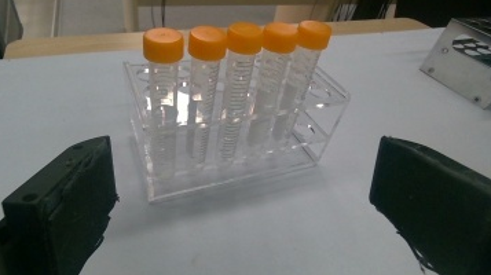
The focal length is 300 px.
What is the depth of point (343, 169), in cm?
26.7
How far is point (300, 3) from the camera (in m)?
1.67
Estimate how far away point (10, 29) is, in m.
1.44
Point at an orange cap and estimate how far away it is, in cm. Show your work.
Location: (161, 39)
Endpoints: (143, 45), (183, 45)
Size in the image = 183 - 143 = 40 px
True size ~ 2.0 cm
Distance = focal length * true size / size in the image = 300 * 2.0 / 40 = 15.0 cm
